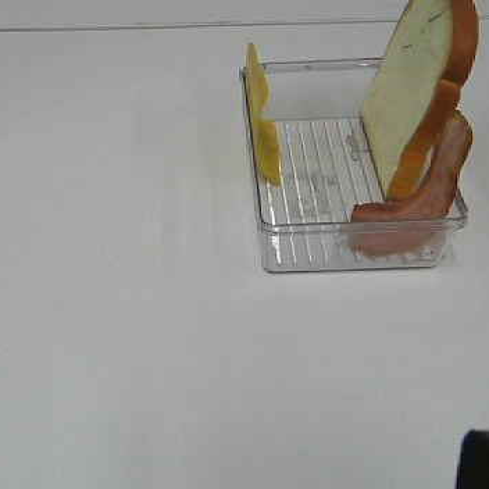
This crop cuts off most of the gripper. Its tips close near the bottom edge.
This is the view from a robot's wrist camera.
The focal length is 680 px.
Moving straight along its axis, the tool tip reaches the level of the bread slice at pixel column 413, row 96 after 15.6 inches.
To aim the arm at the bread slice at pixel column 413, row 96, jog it 6.5 inches right and 1.4 inches up.
